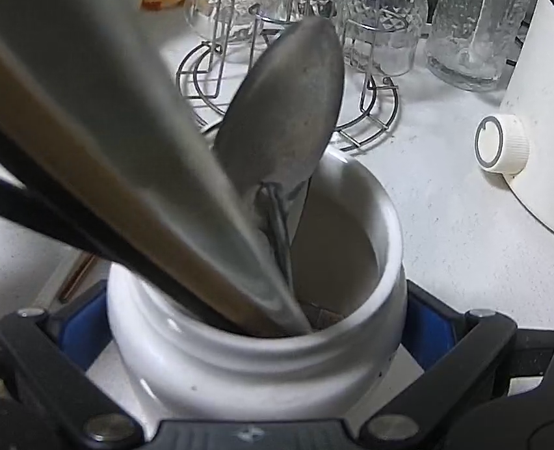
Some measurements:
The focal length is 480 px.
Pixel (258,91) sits 9 centimetres from the camera.
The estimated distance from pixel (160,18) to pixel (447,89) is 27 centimetres.
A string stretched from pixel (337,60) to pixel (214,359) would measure 6 centimetres.
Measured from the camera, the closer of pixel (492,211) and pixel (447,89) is pixel (492,211).
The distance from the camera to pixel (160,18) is 41 centimetres.
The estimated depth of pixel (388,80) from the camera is 36 centimetres.
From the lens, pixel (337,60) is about 9 centimetres away.
